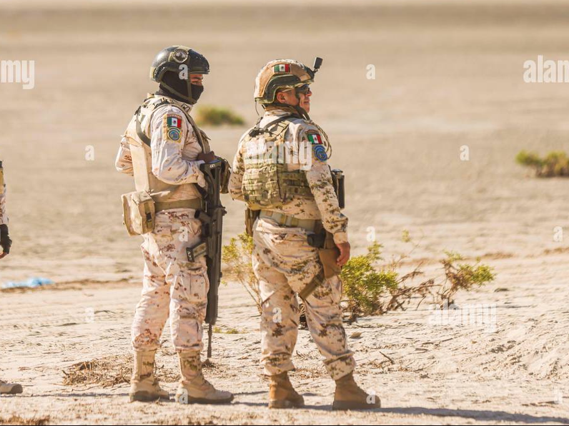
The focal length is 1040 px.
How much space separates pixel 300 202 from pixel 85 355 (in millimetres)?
2455

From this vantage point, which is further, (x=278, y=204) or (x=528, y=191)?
(x=528, y=191)

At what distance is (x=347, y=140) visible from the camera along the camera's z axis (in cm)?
1888

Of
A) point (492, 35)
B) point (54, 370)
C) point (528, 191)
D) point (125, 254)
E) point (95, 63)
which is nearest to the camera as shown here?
point (54, 370)

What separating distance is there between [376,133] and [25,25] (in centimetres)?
2408

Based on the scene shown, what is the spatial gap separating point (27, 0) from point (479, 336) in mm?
50028

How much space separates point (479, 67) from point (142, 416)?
23934mm

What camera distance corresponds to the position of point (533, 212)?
13.4 metres

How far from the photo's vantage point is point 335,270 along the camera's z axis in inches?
248

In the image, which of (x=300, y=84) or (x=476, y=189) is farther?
(x=476, y=189)

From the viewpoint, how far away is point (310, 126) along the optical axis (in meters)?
6.22

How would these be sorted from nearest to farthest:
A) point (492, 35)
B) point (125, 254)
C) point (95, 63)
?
point (125, 254) < point (95, 63) < point (492, 35)

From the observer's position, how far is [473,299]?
29.6 ft

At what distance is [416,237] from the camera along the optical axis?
484 inches

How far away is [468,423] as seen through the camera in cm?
604

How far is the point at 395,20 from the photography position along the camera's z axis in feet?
138

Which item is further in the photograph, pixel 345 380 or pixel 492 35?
pixel 492 35

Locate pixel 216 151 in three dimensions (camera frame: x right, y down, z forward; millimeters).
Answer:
(-1150, -1044, 17533)

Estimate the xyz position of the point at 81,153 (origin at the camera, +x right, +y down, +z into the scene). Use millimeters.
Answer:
(-3471, -1025, 17738)

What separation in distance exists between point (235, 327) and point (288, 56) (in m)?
22.6

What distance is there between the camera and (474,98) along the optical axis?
23868mm

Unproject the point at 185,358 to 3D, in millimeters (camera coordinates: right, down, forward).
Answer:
(-622, 914, 6533)

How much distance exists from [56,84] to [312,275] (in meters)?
20.8
